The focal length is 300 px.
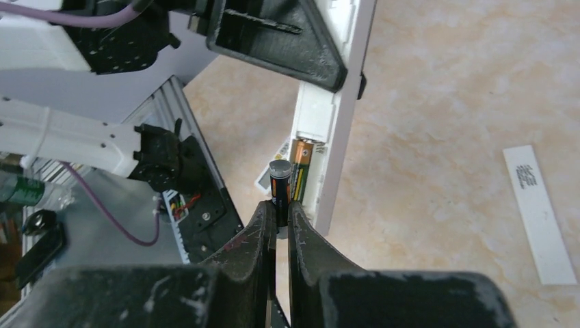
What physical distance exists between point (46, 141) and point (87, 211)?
1.346 feet

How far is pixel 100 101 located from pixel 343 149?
0.705 meters

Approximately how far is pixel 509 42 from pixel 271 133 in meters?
0.369

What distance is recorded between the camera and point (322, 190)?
0.554 ft

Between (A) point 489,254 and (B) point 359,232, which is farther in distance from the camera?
(B) point 359,232

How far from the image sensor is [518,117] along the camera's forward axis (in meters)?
0.358

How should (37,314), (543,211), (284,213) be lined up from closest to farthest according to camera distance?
(37,314)
(284,213)
(543,211)

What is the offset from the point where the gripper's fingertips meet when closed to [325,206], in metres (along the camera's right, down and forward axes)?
(0.025, 0.003, 0.026)

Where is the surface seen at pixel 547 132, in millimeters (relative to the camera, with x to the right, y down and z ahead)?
(300, -39, 340)

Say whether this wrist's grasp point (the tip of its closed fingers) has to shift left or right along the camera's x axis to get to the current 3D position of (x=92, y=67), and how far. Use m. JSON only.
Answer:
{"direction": "left", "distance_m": 0.176}

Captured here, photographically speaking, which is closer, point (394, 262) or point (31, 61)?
point (31, 61)

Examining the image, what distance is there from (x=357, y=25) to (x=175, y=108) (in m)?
0.598

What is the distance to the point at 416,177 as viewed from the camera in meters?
0.390

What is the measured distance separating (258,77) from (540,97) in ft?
1.450

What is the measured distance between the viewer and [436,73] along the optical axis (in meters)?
0.424

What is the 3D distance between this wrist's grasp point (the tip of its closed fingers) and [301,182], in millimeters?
30

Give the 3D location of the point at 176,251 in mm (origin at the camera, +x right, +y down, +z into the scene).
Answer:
(-204, 154, 529)

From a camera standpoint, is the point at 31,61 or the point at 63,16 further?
the point at 31,61

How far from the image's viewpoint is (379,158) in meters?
0.422

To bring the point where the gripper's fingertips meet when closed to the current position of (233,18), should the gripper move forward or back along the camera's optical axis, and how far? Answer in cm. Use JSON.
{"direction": "forward", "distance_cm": 2.3}

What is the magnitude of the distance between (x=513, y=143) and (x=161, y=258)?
0.575 m

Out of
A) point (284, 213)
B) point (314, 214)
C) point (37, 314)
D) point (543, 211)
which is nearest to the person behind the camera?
point (37, 314)

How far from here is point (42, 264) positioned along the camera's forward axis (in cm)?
68.0

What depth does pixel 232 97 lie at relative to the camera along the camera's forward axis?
601 mm

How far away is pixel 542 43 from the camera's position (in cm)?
37.4

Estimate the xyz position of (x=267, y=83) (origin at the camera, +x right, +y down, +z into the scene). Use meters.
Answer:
(-0.044, -0.158, 0.570)

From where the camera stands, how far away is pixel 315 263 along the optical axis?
7.4 centimetres
